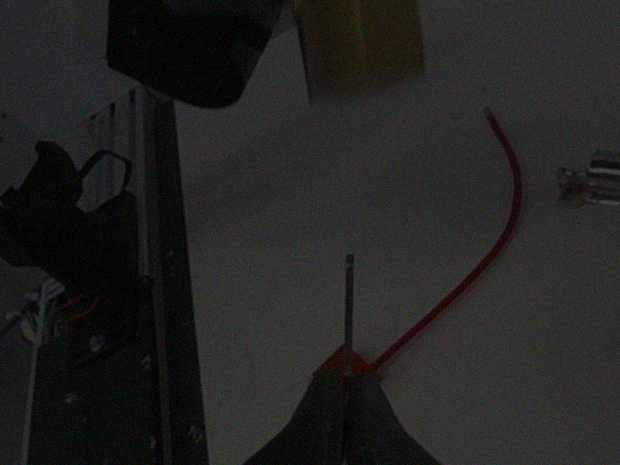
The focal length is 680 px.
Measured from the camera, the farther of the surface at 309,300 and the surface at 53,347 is the surface at 53,347.
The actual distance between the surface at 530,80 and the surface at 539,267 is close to 0.181 m.
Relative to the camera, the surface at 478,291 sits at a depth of 0.434 m.
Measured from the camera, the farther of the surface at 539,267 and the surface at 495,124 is the surface at 495,124.
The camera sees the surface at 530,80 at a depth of 0.535 m.
